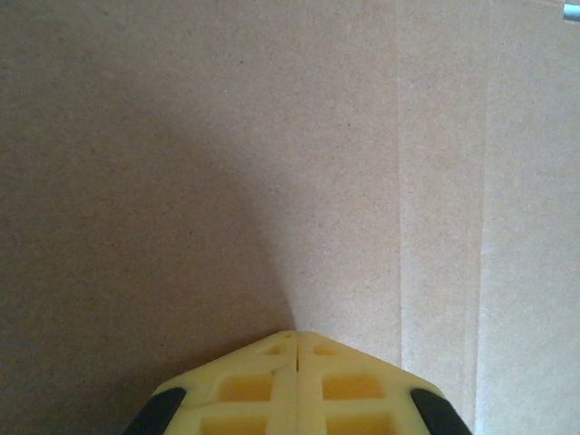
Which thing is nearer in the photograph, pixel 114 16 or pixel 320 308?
pixel 114 16

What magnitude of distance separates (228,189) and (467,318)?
0.122m

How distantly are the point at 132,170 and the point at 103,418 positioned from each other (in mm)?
51

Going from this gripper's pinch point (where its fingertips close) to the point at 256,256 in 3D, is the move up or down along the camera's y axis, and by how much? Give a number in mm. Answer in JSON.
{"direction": "up", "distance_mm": 25}

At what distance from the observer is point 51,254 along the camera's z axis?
6.4 centimetres

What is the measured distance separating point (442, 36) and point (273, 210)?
0.082 meters

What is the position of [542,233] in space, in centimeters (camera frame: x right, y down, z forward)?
(12.9, 0.7, 18.1)

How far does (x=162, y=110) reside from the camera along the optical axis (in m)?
0.069

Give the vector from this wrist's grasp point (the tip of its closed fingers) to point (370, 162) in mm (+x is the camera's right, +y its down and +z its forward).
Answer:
(22, -51, 10)

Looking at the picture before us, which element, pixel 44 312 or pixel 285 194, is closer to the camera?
pixel 44 312

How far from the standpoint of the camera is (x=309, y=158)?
0.299 ft

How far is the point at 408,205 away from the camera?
4.58 inches

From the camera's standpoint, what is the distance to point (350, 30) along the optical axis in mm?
93

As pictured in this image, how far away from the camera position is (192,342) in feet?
0.266

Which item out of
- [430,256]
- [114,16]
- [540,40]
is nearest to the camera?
[114,16]

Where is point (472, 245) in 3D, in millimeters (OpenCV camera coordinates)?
(74, 10, 143)

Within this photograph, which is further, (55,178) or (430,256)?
(430,256)

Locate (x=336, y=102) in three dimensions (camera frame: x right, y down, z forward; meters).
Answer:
(0.013, -0.030, 0.094)

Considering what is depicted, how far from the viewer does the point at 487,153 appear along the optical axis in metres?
0.139

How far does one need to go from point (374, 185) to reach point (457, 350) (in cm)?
8.9

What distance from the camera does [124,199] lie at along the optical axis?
0.223ft

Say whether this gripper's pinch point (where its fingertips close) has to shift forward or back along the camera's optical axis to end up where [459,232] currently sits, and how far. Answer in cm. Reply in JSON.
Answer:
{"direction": "forward", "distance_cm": 4.2}

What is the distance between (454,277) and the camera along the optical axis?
138mm

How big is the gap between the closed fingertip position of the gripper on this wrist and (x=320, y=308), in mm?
14

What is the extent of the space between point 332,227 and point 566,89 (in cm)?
15.8

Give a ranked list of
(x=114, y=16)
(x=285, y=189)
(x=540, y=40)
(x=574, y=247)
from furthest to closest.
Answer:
(x=574, y=247), (x=540, y=40), (x=285, y=189), (x=114, y=16)
